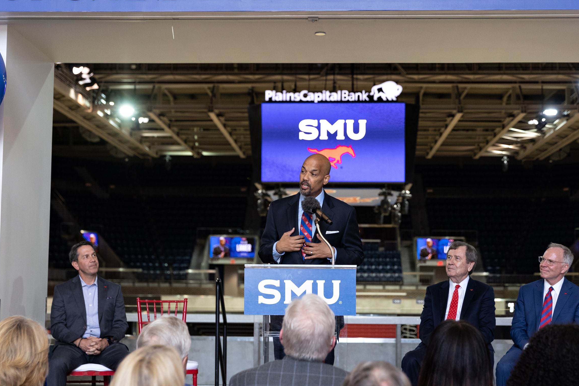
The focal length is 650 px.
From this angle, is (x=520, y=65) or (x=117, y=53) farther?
(x=520, y=65)

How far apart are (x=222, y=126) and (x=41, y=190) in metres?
9.69

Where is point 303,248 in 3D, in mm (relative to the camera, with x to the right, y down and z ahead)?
(77, 301, 3523)

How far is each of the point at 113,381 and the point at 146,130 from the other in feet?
48.2

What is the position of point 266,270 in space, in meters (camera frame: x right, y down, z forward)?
(-0.12, 0.40, 3.37)

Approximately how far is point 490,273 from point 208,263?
8.17m

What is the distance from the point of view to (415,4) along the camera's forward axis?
418cm

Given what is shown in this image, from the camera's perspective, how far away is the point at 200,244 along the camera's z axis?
2020 cm

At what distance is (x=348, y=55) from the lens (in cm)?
508

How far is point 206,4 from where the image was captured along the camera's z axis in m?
4.24

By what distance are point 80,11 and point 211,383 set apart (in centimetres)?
360

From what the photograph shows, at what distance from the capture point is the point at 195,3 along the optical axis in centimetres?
424

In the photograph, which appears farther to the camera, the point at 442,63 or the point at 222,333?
the point at 442,63

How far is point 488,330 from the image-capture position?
4.34 metres

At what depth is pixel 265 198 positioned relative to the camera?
16772 millimetres

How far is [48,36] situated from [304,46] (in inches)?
73.8

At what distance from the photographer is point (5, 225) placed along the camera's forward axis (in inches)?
173

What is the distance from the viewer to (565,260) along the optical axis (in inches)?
176

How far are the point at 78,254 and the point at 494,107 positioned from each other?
954 cm

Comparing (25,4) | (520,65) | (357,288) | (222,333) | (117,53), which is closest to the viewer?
(25,4)

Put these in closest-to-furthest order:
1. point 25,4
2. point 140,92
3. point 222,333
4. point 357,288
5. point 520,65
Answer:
point 25,4
point 222,333
point 520,65
point 140,92
point 357,288

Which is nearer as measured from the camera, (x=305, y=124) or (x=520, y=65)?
(x=305, y=124)

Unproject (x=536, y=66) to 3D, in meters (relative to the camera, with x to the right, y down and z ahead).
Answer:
(4.10, -2.10, 10.70)
